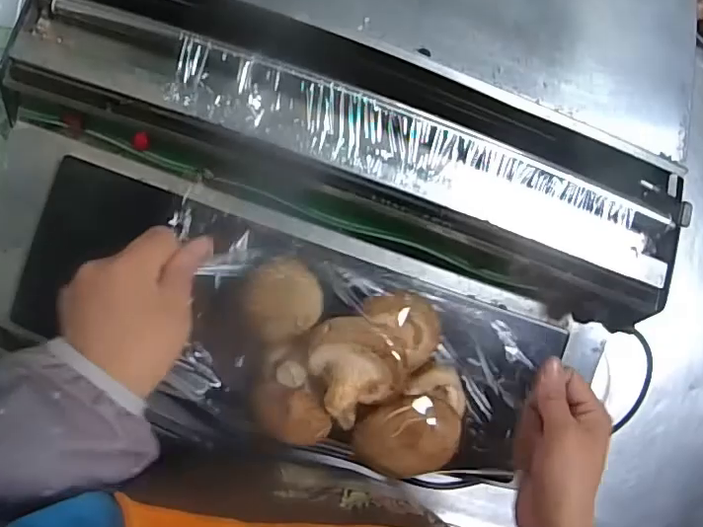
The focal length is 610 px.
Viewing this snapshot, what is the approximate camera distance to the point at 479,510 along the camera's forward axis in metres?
0.539

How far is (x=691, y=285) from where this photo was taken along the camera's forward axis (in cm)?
59.0

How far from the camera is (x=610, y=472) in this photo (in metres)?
0.568

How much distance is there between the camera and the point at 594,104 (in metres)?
0.401

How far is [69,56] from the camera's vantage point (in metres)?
0.338

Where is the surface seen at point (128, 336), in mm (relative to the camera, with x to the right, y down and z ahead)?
(-121, 42, 318)

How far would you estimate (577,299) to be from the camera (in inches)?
16.92

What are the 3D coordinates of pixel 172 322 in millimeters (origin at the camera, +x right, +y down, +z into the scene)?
(-101, 35, 336)

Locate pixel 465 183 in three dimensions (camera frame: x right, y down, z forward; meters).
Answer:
(0.073, -0.050, 0.382)

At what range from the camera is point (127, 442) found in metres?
0.288

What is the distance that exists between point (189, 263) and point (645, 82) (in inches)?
14.05

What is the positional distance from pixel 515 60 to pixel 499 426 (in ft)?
0.826

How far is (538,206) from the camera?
0.398 meters

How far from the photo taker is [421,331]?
0.378 metres
